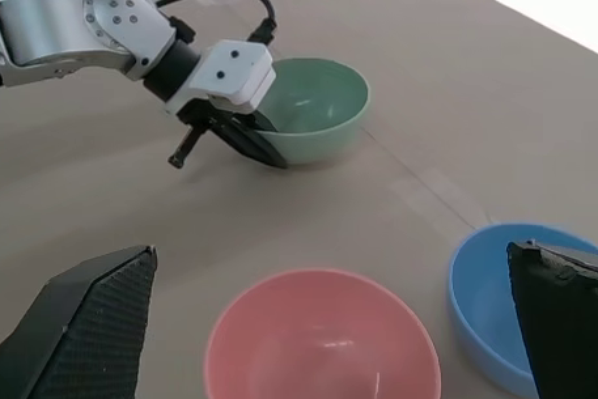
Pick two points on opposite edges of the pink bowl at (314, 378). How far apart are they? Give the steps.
Real size ≈ 12.7 cm
Edges: (204, 378), (440, 378)
Apparent size = 440 - 204 = 236 px
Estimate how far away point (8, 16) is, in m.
0.332
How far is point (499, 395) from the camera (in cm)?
33.2
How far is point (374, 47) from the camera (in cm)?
64.7
